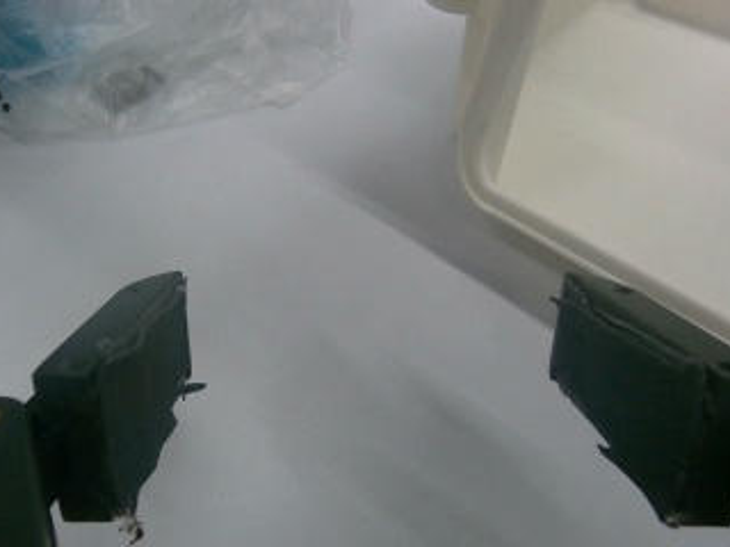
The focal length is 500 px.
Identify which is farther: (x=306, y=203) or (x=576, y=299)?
(x=306, y=203)

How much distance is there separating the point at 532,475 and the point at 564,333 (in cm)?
4.9

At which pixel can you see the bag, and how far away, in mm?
(106, 58), 168 mm

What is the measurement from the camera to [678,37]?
246mm

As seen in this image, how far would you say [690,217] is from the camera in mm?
178

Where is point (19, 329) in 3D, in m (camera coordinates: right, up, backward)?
(-0.098, -0.016, -0.132)

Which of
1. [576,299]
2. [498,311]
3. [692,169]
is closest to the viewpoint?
[576,299]

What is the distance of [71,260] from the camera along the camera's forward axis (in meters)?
0.147

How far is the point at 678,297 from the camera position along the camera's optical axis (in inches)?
5.93

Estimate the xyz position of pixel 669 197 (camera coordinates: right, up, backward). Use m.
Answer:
(0.107, 0.027, -0.183)

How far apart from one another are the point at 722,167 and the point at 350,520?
18.6 centimetres

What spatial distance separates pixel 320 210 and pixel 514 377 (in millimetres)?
80

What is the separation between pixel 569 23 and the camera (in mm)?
244

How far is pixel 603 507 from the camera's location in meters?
0.121

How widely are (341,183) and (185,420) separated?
0.094m

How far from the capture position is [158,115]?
18.6cm

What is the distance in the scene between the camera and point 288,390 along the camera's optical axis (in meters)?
0.129

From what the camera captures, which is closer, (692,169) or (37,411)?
(37,411)
